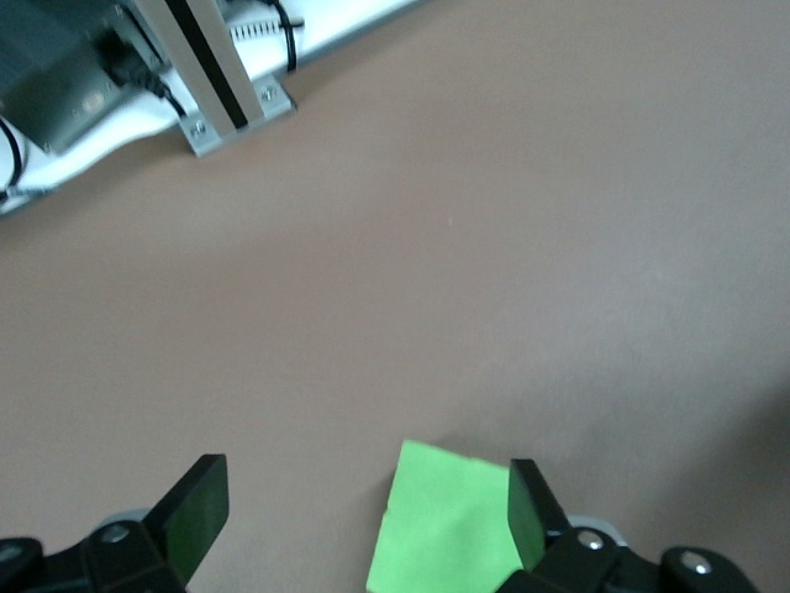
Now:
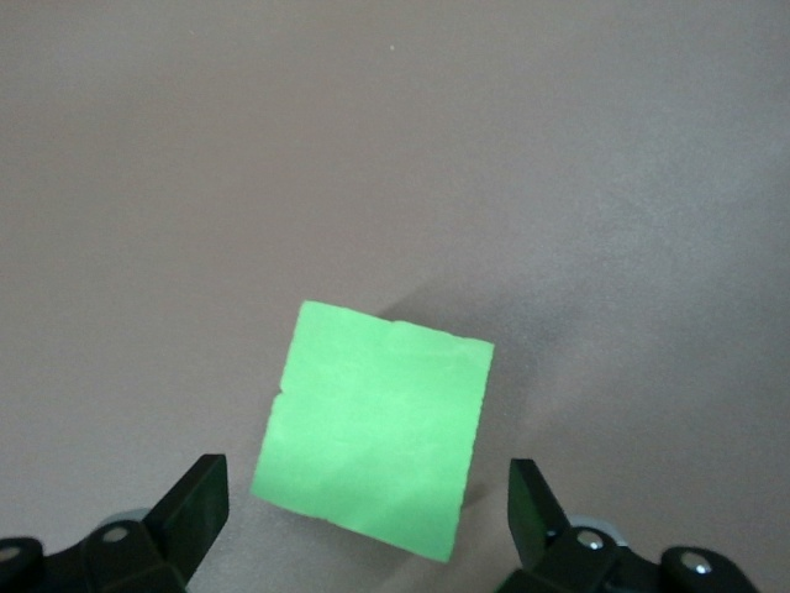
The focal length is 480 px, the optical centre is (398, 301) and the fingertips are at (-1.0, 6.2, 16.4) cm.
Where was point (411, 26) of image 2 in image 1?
[465, 204]
